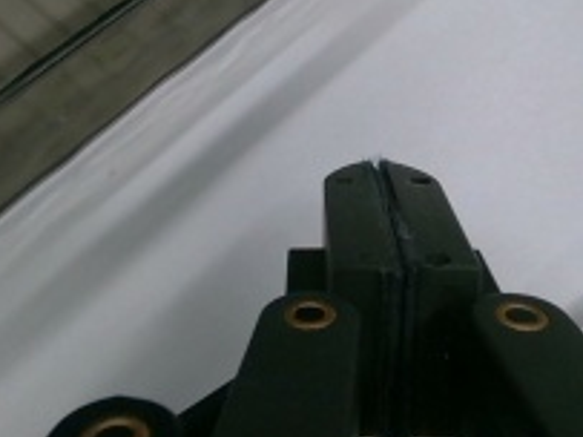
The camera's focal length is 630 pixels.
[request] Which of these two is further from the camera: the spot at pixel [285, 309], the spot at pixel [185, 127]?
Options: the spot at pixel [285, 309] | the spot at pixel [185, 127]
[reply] the spot at pixel [185, 127]
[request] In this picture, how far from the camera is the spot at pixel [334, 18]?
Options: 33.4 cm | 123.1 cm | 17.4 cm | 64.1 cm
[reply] 17.4 cm
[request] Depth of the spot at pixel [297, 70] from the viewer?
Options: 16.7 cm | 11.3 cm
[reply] 16.7 cm
